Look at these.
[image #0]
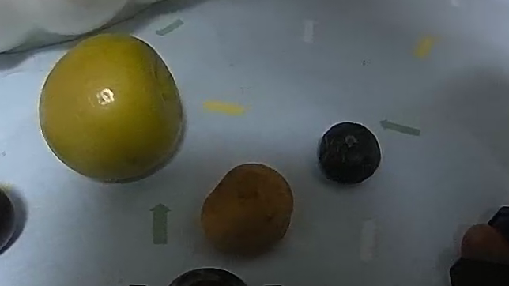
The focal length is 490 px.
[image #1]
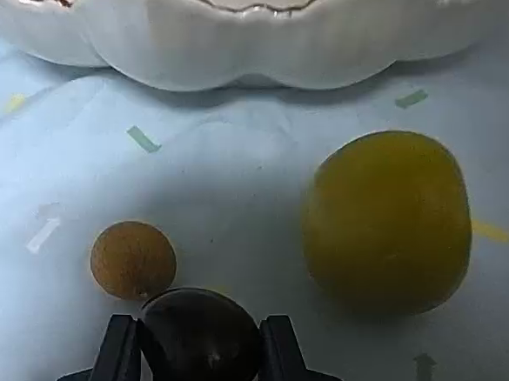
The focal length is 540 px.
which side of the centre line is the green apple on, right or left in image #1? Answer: right
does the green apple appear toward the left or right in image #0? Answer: left
